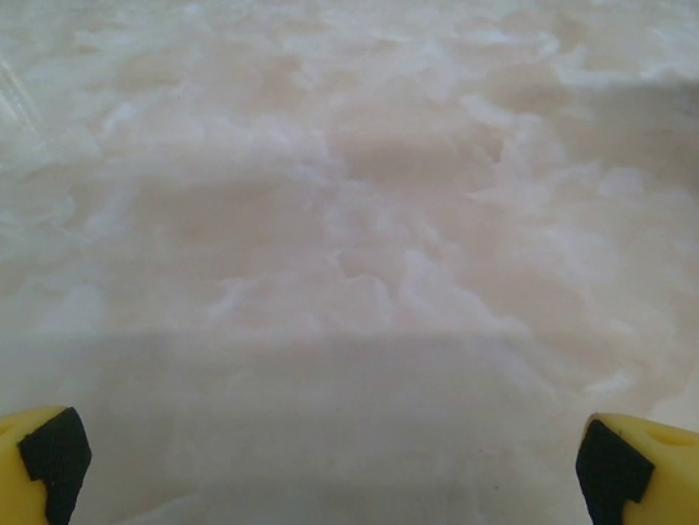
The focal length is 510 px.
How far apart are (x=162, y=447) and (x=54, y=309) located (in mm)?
60

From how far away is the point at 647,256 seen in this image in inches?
7.00

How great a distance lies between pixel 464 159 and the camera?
0.660ft

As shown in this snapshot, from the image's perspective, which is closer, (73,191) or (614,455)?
(614,455)

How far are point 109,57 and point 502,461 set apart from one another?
9.34 inches

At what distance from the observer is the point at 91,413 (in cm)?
14.1

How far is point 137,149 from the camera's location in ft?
0.65

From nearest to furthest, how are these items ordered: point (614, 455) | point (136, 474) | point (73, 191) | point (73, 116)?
point (614, 455)
point (136, 474)
point (73, 191)
point (73, 116)

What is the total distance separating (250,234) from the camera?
17.7 centimetres

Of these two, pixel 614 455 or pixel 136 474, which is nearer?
pixel 614 455

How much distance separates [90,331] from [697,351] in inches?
7.39

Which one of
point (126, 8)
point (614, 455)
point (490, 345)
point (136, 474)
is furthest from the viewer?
point (126, 8)

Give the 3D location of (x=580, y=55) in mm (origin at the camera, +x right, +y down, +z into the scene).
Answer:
(110, -98, 241)

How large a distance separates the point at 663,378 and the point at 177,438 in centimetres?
14.2

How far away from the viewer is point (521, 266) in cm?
17.4

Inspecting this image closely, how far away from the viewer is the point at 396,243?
177mm

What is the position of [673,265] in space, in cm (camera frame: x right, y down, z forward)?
(11.1, 0.1, 17.6)

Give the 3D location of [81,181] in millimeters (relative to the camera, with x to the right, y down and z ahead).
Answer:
(-104, -31, 189)

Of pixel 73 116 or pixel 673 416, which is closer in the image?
pixel 673 416

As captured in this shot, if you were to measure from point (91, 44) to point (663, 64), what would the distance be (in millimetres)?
275

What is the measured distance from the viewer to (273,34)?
9.68 inches

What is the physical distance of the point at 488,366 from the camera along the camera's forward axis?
6.04 inches

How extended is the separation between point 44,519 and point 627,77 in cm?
26.6
